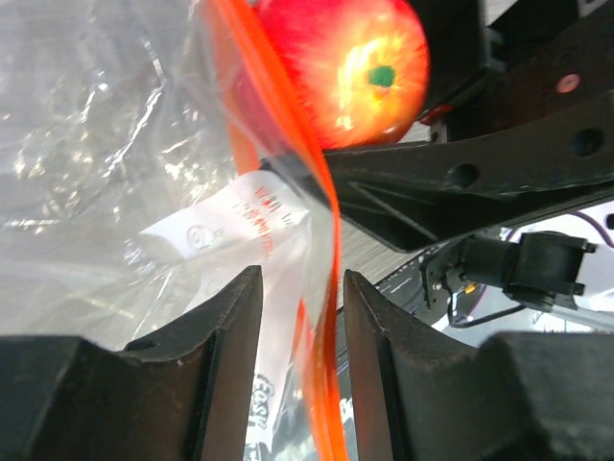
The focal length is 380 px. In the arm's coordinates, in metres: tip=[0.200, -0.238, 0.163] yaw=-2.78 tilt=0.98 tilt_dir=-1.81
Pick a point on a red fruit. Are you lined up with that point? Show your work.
Red fruit: at (355, 55)
Going straight down, the gripper lands at: (166, 235)
Offset right in the image ~ 0.003 m
Offset up in the image ~ 0.078 m
Image right, in the arm's axes = (cos(yaw), sin(yaw)) = (cos(-2.78), sin(-2.78)) = (-0.935, -0.354)
Image up, in the arm's axes = (-sin(yaw), cos(yaw)) = (0.354, -0.935)
Move = offset right * image right + offset up * image up = 0.003 * (-0.935, -0.354) + 0.078 * (0.354, -0.935) = (0.025, -0.074) m
Target = tip + move = (0.200, -0.238) + (0.025, -0.074) = (0.225, -0.312) m
Distance to move = sqrt(0.025**2 + (-0.074)**2) = 0.078 m
Lined up (within 0.02 m)? 0.078 >= 0.02, so no
